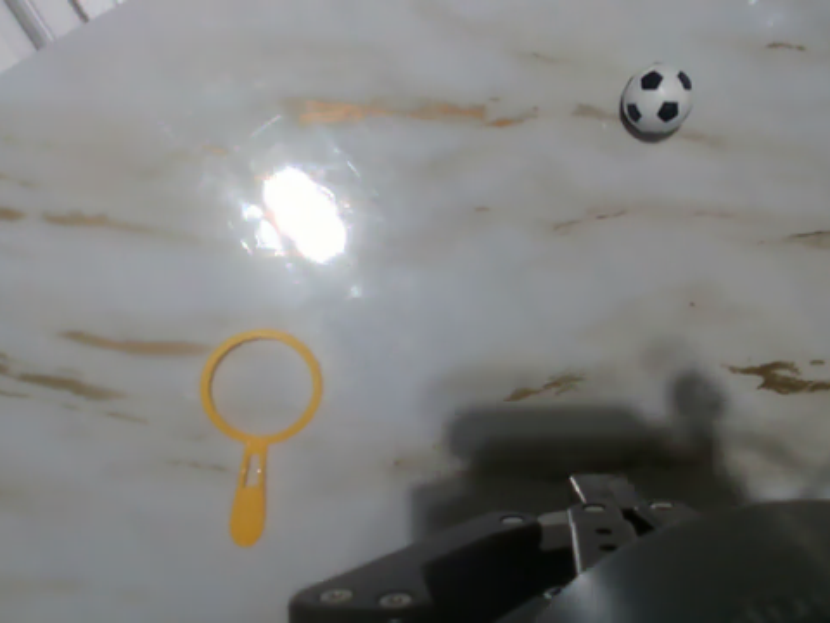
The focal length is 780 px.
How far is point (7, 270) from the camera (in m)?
0.390
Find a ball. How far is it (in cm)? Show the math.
Pixel: (656, 101)
Edge pixels: (656, 64), (656, 135)
Size in pixels = 135 - 64 = 71 px
True size ≈ 3.5 cm
Distance = focal length × true size / size in pixels = 780 × 3.5 / 71 = 38.5 cm
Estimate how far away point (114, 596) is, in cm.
39.8
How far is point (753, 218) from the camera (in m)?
0.436
